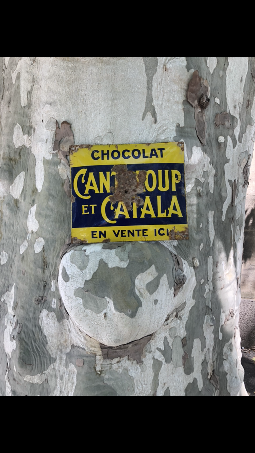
Can the hand, opened 0.2 meters, get around the rectangular metal sign at <128, 192>?
No.
